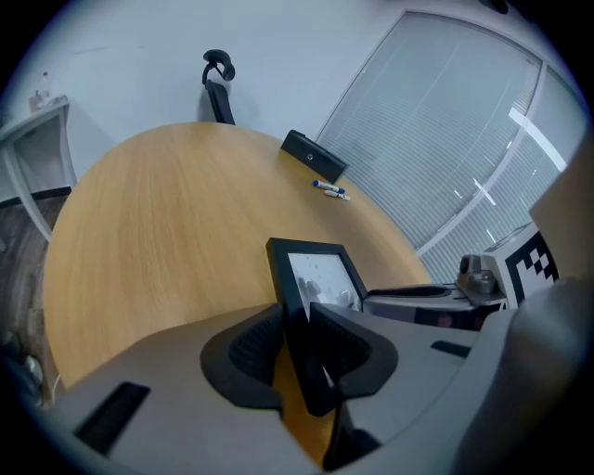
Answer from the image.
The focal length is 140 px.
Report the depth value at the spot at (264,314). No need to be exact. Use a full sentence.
Measured from the camera, the spot at (264,314) is 8 centimeters away.
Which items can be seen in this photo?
The visible items include a wooden table, a black-bordered frame-like object, a dark elongated case, markers, a dark chair, blinds, a white side table and gripper parts.
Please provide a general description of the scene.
The photo shows an indoor room with a rounded wooden table, viewed through a wide-angle lens above a gripper with dark fingertips. The gripper is at a black-bordered, frame-like object, while a dark elongated case and some markers lie farther away on the tabletop. A pale wall, a dark chair and a window area with blinds are visible in the background.
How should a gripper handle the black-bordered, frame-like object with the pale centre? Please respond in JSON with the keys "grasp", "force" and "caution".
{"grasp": "Hold it by its black border", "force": "Gentle but firm", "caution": "Avoid pressing on the pale centre, and keep the object steady while moving it"}
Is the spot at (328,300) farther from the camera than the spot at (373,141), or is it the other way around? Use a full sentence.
Of the pair the spot at (328,300) and the spot at (373,141), the one farther out is the spot at (373,141).
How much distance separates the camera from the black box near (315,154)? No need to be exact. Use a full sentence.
In this image, the depth of the black box near (315,154) is roughly 45 centimeters.
